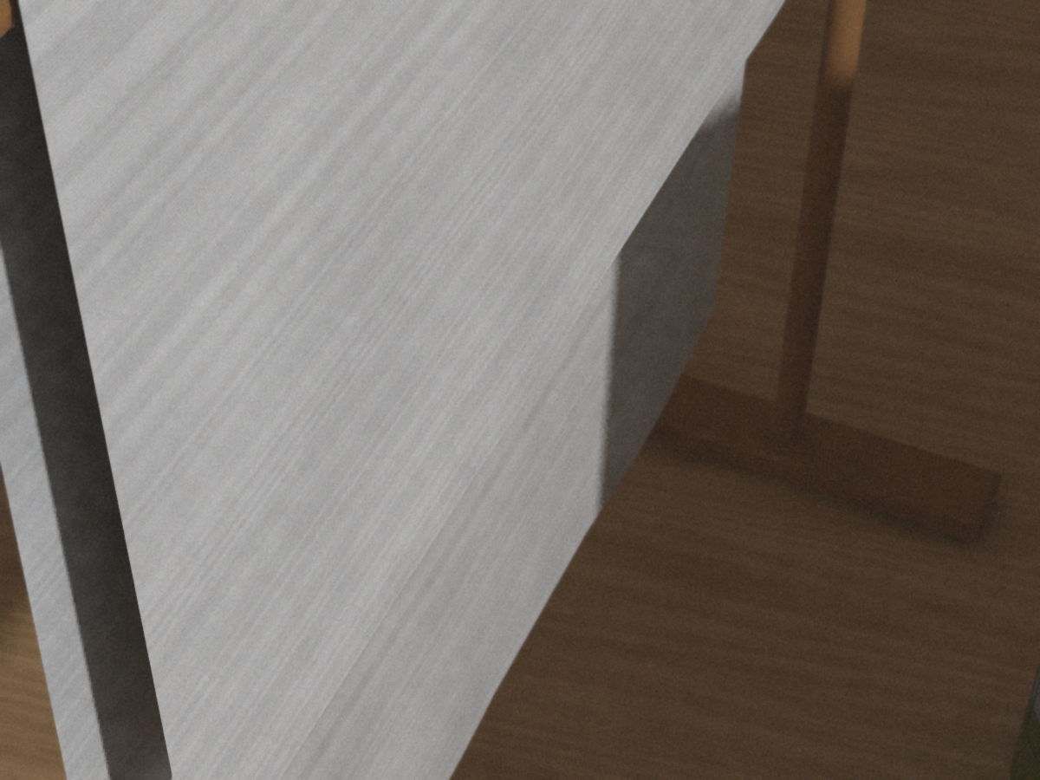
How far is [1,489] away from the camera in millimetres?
808

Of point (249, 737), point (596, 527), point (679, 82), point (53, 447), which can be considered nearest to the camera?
point (53, 447)

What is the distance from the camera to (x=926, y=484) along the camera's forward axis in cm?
79.9

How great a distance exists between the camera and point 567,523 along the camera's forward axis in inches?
24.06

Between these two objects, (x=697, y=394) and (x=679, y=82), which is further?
(x=697, y=394)

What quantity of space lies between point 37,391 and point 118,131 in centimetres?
5.2

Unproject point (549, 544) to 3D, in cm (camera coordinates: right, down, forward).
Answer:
(0.8, 4.3, 60.0)

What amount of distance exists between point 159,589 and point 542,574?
0.299 meters

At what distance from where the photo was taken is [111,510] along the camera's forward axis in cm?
33.4

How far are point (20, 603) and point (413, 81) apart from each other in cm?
47.0

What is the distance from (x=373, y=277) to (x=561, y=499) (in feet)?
0.820

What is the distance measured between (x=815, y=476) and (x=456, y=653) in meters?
0.294

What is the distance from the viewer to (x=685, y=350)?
68.1 centimetres

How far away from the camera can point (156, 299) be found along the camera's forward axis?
0.936 ft

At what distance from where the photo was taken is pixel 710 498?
0.809 m

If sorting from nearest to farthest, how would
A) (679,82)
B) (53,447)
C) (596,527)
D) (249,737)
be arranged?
(53,447), (249,737), (679,82), (596,527)

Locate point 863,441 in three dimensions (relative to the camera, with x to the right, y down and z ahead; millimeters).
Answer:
(130, 20, 815)

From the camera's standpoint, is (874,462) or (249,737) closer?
(249,737)

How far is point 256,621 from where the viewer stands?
348 mm

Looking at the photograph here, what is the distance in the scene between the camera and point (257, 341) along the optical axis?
0.318m

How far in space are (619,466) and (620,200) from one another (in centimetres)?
18.6

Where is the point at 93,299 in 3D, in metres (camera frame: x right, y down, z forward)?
(-0.054, -0.011, 0.270)
